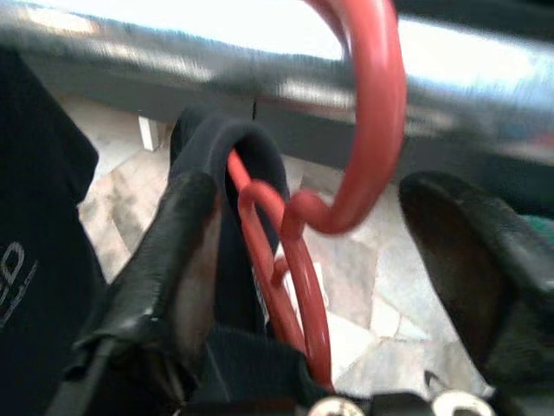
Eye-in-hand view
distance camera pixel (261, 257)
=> Approx. 12.5 centimeters.
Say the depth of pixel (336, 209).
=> Approx. 7.6 centimeters.
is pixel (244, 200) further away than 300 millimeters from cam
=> Nope.
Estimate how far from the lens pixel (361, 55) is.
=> Approx. 6.2 centimeters.
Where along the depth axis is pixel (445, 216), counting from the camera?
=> Approx. 7.7 centimeters.
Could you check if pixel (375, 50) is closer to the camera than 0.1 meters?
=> Yep.
